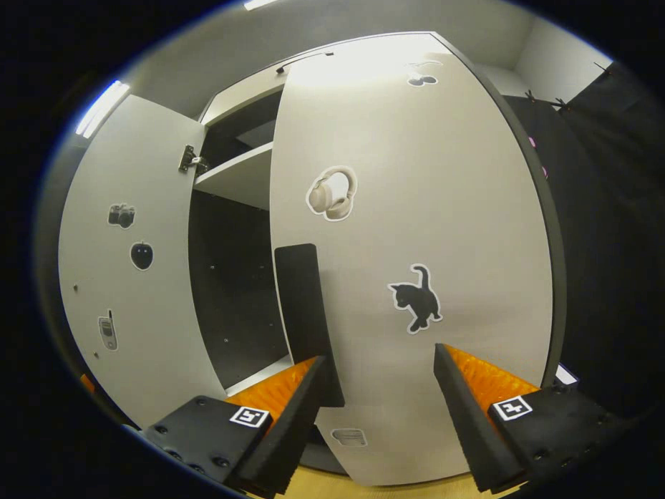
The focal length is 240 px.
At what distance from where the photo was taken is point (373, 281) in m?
0.175

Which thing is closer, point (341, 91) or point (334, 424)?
point (334, 424)

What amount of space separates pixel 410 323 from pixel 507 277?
0.295 feet

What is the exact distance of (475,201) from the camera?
15.4cm

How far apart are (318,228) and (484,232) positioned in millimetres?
137

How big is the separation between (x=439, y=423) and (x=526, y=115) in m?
1.138

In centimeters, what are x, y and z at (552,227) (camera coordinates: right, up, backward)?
(18.6, 2.5, -12.8)

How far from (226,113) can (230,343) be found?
55.4 cm

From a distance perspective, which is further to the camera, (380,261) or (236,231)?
(236,231)

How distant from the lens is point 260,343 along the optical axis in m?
0.535

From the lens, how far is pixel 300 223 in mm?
199

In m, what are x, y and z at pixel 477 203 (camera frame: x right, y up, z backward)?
(0.114, 0.043, -0.153)

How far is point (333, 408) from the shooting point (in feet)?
0.574

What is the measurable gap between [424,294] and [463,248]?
0.168 ft

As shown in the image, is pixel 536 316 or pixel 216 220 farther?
pixel 216 220

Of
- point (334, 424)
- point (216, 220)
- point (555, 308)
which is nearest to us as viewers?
point (555, 308)

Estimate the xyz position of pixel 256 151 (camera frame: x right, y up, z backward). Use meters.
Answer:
(-0.133, 0.183, -0.335)

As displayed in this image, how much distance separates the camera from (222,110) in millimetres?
365

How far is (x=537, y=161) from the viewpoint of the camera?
134mm

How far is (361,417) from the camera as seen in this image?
16.5 cm

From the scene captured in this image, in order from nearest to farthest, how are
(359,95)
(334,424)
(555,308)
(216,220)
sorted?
(555,308), (334,424), (359,95), (216,220)

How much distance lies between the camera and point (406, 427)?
0.149 metres

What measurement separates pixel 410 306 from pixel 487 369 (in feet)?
0.275
